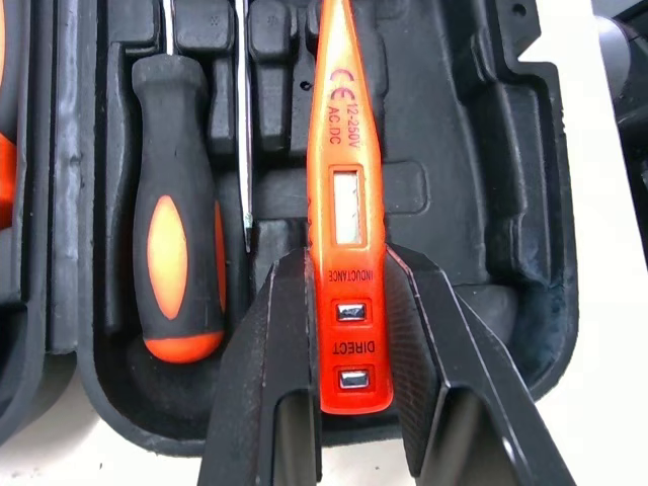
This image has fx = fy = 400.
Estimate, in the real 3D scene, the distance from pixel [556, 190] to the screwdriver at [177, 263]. Approximately 4.2 inches.
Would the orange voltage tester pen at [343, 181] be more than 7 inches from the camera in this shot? No.
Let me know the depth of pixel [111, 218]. Its depth is about 4.2 inches.
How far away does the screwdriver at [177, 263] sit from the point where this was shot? 4.1 inches.
